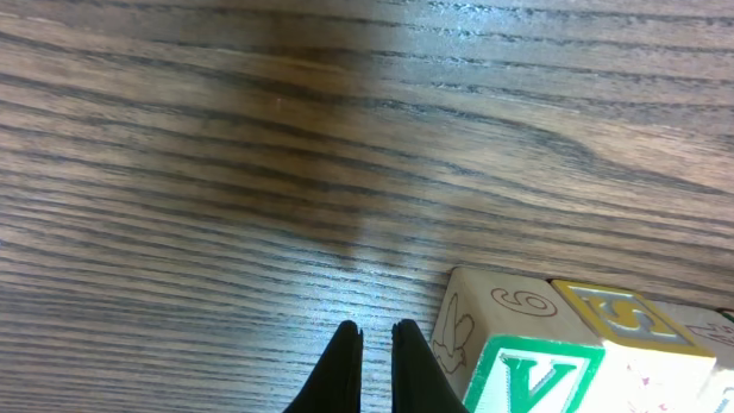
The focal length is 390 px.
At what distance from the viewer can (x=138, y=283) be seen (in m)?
0.111

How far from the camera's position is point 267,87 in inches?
3.68

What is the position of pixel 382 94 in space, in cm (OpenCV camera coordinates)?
(0.4, -2.8, 9.5)

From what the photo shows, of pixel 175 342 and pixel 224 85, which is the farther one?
pixel 175 342

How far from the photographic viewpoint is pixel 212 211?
104 mm

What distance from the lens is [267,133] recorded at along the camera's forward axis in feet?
0.319

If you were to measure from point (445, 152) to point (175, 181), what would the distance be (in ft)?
0.232

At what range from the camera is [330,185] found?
0.103m

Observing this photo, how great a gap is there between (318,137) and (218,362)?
3.08 inches

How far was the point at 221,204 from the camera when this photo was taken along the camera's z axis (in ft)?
0.338

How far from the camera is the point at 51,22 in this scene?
0.087 meters

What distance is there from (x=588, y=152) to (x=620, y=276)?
0.140ft

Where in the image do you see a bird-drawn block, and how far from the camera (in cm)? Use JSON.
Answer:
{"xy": [483, 311], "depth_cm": 9.2}

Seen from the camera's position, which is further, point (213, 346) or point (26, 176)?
point (213, 346)

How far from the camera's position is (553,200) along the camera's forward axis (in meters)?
0.107

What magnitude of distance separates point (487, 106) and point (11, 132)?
11.8cm

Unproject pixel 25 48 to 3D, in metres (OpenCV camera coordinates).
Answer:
(-0.078, -0.036, 0.088)

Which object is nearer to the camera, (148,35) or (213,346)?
(148,35)
